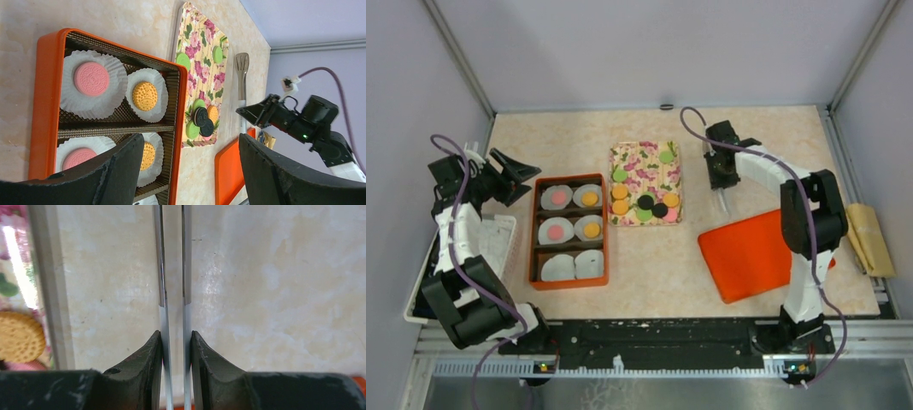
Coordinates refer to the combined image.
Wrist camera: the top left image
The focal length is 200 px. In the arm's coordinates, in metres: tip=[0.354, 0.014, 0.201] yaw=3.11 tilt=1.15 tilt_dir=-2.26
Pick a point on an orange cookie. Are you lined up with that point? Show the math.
Orange cookie: pixel (144, 95)
Spot straight below the gripper: (80, 122)
Gap right in the picture ≈ 0.102 m
Gap up in the picture ≈ 0.034 m
Picture right, in the arm's axes = (cos(yaw), sin(yaw)) = (cos(3.11), sin(3.11)) = (-1.000, 0.032)
Picture up, in the arm's axes = (-sin(yaw), cos(yaw)) = (-0.032, -1.000)
Move = gap right × picture right + gap up × picture up = 0.102 × (-1.000, 0.032) + 0.034 × (-0.032, -1.000) = (-0.103, -0.031) m
Target = tip + move = (0.354, 0.014) + (-0.103, -0.031) = (0.251, -0.017) m
Distance to move = √((-0.103)² + (-0.031)²) = 0.108 m
Lined up (within 0.02 m)? 0.108 ≥ 0.02, so no
